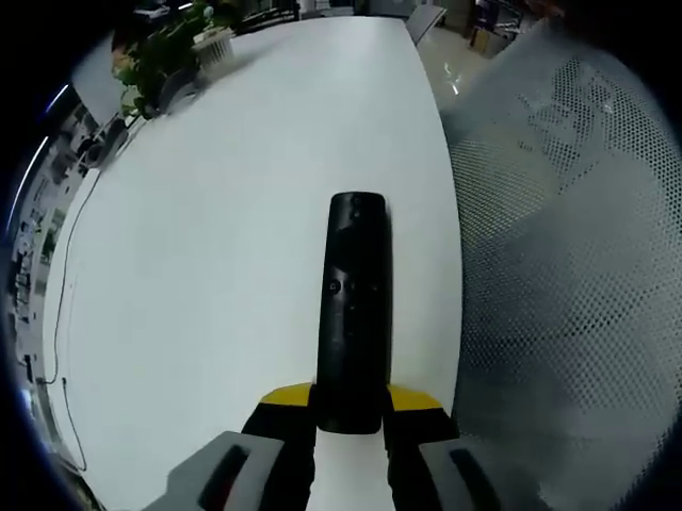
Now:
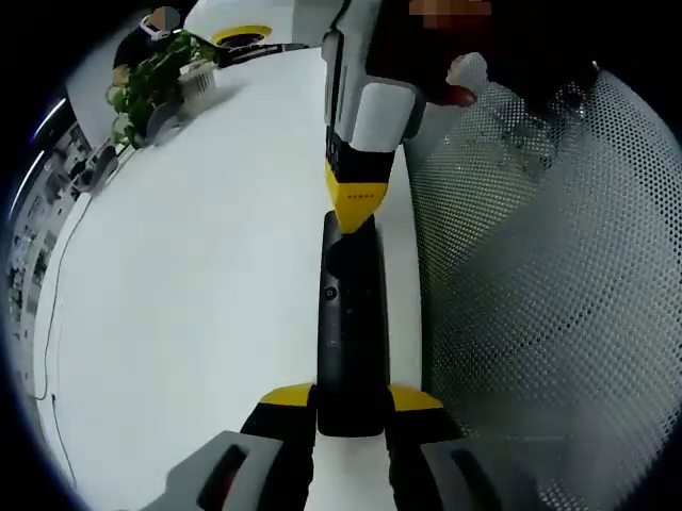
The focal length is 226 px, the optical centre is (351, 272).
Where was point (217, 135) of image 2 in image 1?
[235, 104]
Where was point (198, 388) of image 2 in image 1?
[222, 370]
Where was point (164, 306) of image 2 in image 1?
[183, 284]
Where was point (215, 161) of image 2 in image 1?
[234, 130]
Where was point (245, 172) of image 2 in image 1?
[268, 143]
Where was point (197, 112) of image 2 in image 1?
[214, 78]
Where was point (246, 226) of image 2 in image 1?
[272, 199]
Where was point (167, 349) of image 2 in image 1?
[187, 330]
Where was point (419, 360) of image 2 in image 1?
[448, 345]
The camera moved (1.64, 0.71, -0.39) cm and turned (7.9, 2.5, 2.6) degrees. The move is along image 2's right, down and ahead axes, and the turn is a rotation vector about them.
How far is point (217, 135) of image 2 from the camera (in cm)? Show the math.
Match in image 1: (235, 104)
Lens distortion: too large to triangulate
Depth by eye: about 26.0 cm
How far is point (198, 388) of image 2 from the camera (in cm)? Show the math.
Match in image 1: (222, 370)
Lens distortion: too large to triangulate
Depth by eye: about 11.8 cm
